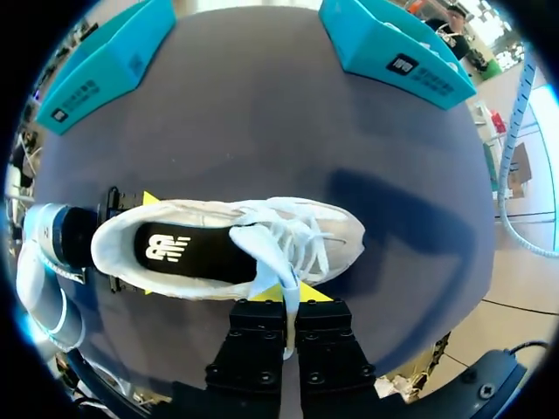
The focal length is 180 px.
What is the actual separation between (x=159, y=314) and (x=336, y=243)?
0.272 meters

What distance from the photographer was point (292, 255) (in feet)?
0.432

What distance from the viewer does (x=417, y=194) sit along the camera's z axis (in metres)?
0.275

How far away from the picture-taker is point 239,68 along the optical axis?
0.230m

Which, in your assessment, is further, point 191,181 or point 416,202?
point 416,202

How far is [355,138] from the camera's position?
257mm

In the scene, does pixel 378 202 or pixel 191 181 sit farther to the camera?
pixel 378 202

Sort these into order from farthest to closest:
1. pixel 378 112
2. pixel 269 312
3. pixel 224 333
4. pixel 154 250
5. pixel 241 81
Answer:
pixel 378 112 → pixel 241 81 → pixel 224 333 → pixel 154 250 → pixel 269 312

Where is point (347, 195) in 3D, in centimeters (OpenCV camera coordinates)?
(7.8, -2.8, 24.9)

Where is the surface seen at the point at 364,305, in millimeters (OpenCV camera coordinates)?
(114, 142, 246)

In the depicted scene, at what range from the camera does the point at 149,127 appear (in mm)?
201

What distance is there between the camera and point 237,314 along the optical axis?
0.075 m

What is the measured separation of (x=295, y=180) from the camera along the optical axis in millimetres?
237

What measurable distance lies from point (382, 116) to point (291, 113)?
171 mm

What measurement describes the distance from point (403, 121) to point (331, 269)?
0.318 meters

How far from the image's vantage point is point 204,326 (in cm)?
20.5

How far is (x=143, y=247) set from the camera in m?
0.159

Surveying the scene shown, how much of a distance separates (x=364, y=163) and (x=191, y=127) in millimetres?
263

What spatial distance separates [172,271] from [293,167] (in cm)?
19.8

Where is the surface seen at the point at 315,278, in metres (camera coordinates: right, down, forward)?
(0.019, 0.051, 0.142)

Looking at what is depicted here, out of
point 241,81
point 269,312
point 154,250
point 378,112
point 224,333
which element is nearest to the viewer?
point 269,312

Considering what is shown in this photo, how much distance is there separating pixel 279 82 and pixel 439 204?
1.248ft
